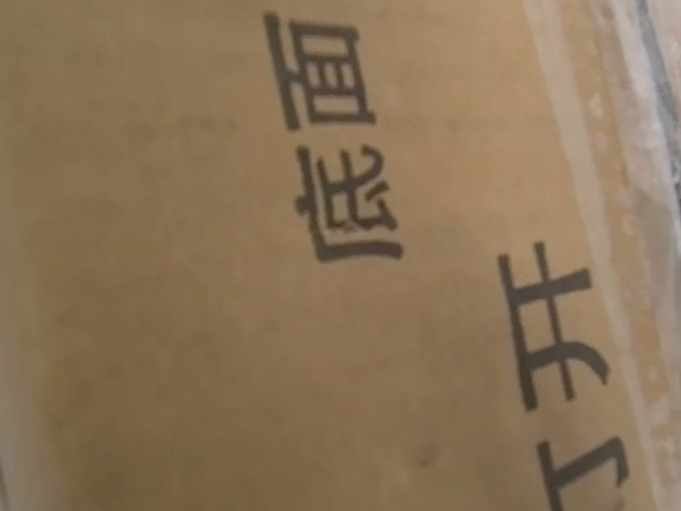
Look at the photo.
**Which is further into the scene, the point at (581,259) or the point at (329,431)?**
The point at (581,259).

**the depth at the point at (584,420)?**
The depth is 3.3 inches.

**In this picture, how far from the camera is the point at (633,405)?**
About 3.5 inches from the camera.

